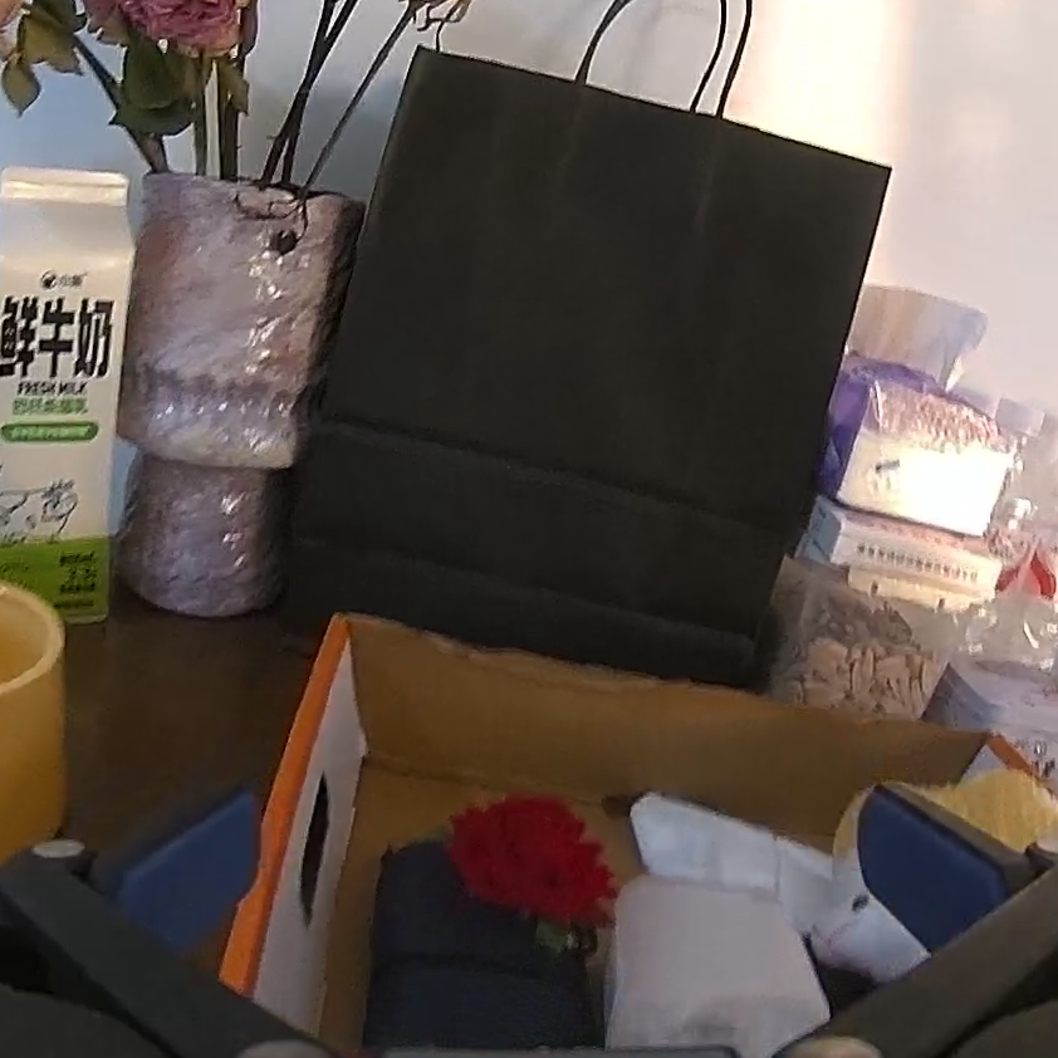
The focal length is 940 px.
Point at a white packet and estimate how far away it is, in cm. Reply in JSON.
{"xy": [713, 960], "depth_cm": 26.4}
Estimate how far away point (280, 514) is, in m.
0.52
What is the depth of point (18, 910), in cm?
7.4
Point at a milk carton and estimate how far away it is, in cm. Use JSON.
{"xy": [53, 388], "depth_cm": 40.7}
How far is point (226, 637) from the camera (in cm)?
49.4
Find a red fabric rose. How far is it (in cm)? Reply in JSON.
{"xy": [529, 858], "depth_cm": 29.3}
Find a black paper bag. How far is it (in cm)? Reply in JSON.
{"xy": [581, 376], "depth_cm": 47.0}
